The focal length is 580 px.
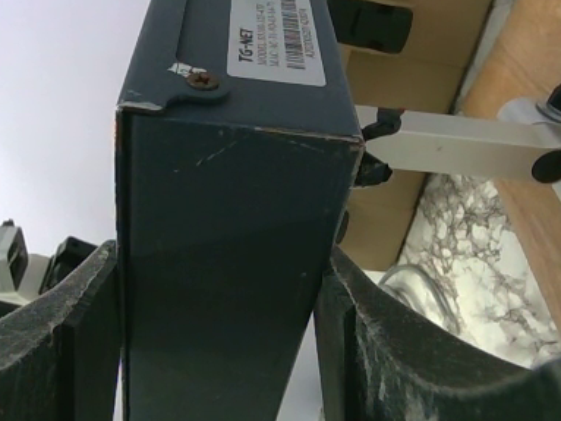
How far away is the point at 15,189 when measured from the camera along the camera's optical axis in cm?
94.9

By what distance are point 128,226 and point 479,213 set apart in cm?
55.8

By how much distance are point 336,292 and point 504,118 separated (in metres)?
0.358

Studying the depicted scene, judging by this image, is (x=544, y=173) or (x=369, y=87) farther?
(x=369, y=87)

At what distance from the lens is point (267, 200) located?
11.0 cm

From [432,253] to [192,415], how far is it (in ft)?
1.945

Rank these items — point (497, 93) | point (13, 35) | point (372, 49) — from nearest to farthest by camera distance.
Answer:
point (497, 93)
point (372, 49)
point (13, 35)

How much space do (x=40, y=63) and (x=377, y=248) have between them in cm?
62.5

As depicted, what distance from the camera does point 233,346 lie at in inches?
5.53

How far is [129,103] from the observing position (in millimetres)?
95

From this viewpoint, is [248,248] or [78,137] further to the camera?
[78,137]

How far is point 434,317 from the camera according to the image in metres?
0.682

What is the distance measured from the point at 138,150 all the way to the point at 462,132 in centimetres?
31.3

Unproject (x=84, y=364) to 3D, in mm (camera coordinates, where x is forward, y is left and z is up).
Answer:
(93, 32, -25)

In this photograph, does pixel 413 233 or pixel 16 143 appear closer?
pixel 413 233

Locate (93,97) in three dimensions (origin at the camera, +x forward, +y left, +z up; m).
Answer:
(0.951, 0.319, 0.192)

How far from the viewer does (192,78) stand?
0.103 metres

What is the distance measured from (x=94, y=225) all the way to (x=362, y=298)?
36.71 inches

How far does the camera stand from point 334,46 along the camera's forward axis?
0.127m

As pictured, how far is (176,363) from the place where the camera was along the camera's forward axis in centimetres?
14.4

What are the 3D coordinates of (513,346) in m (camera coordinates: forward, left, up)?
(0.520, -0.204, -0.119)

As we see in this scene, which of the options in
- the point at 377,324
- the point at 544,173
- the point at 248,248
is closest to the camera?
the point at 377,324

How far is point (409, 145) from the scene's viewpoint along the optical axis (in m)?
0.369
